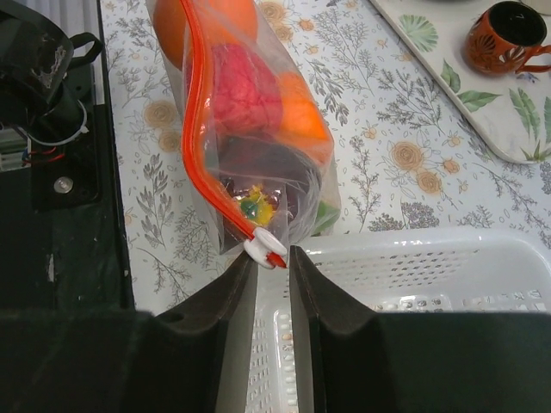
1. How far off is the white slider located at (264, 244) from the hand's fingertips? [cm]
1.7
